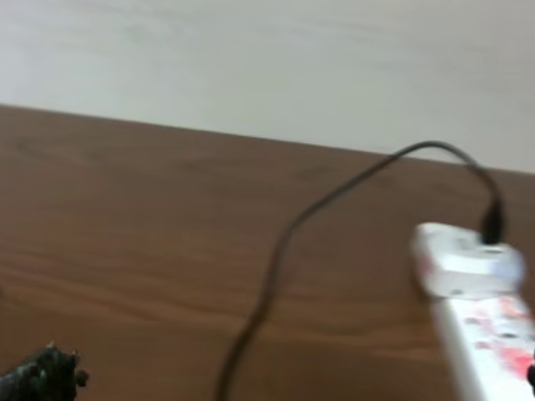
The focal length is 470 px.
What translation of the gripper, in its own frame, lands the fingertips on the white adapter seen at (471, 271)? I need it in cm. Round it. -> Right 13cm, down 10cm and forward 21cm
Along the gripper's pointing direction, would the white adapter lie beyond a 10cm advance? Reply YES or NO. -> YES
